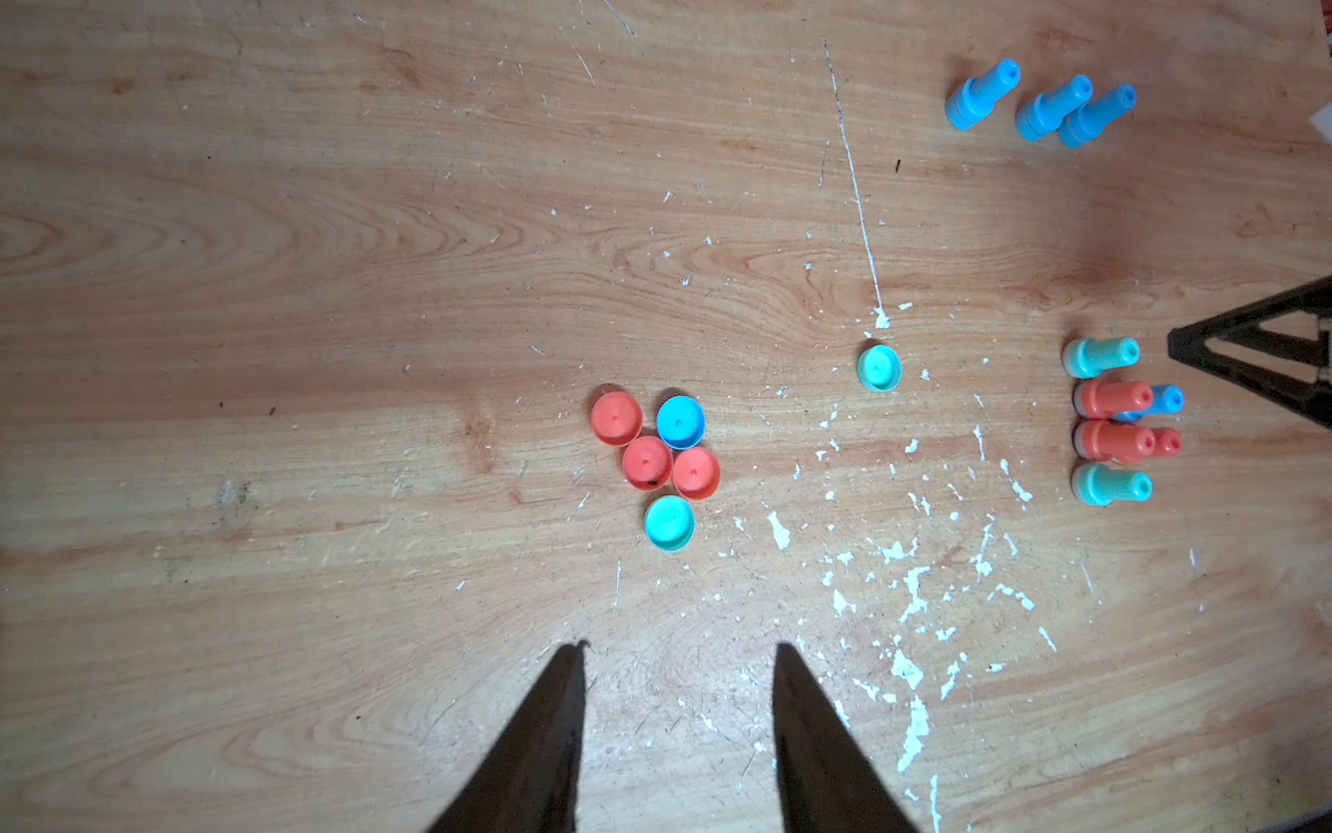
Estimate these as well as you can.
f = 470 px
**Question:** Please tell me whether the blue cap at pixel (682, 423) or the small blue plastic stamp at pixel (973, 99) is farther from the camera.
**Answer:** small blue plastic stamp

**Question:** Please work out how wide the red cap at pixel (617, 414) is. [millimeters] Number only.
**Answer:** 26

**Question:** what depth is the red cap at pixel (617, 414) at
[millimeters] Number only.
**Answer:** 243

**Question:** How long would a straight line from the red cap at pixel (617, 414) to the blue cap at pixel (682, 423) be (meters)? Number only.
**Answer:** 0.035

